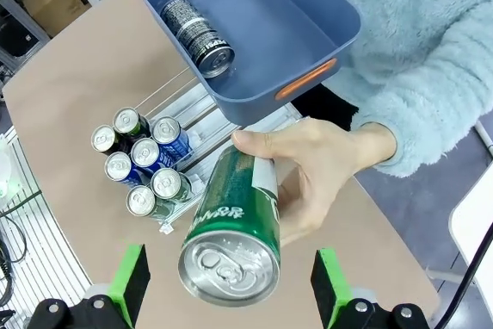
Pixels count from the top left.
Input: Determine the distance from the blue bin located at (289, 27) to the Pepsi can located at (169, 133). Tell me briefly.
Output: approx 10.5 in
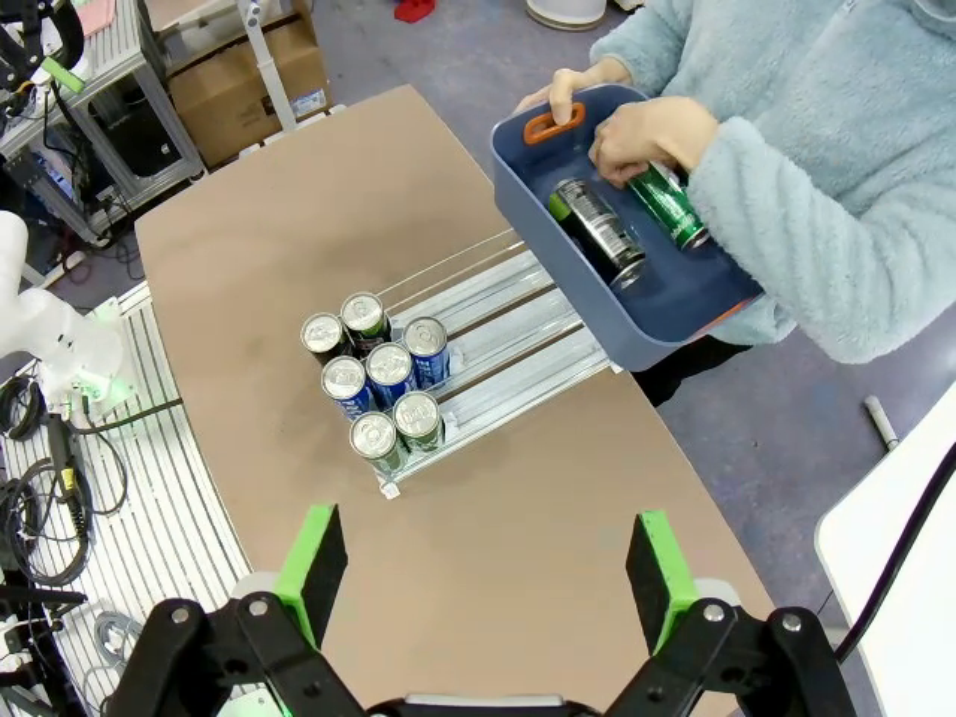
Input: Determine the distance from the blue bin located at (695, 287) to the Pepsi can located at (426, 336). Tell me briefly.
Output: approx 12.1 in
